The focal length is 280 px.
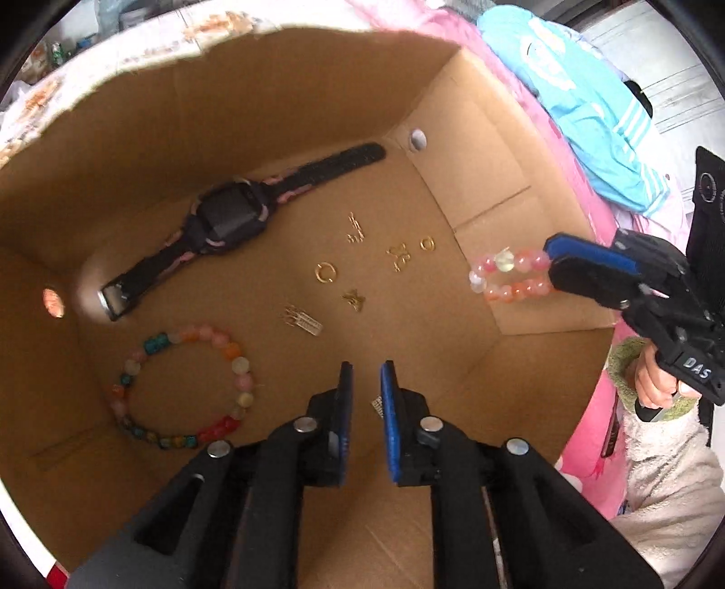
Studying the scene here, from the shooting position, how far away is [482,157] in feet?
0.542

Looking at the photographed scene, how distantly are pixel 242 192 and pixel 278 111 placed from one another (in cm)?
5.7

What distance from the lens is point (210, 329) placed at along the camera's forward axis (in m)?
0.151

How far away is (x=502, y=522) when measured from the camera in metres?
0.047

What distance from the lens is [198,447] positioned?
135 mm

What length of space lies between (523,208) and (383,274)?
114 mm

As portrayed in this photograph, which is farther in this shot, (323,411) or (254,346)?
(254,346)

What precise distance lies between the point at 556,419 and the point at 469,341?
4.70 inches

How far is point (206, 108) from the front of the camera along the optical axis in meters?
0.090

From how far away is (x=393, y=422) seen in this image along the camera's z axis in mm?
81

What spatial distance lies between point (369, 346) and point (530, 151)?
0.171 meters

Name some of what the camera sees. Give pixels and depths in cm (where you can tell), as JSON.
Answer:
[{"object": "open cardboard box", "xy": [271, 91], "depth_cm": 10.4}, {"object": "multi-coloured bead bracelet", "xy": [156, 345]}, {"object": "pink bead bracelet", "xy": [508, 274]}, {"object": "blue garment", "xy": [589, 113]}, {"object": "black watch", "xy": [226, 222], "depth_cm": 15.0}]

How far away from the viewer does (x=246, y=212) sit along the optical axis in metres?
0.156

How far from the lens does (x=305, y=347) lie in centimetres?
17.3

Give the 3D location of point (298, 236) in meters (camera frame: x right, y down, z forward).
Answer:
(-0.043, -0.047, 0.180)

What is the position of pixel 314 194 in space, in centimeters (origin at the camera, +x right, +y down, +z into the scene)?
(-3.5, -8.1, 18.8)

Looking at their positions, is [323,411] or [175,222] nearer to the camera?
[323,411]

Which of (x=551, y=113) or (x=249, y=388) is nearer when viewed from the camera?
(x=249, y=388)
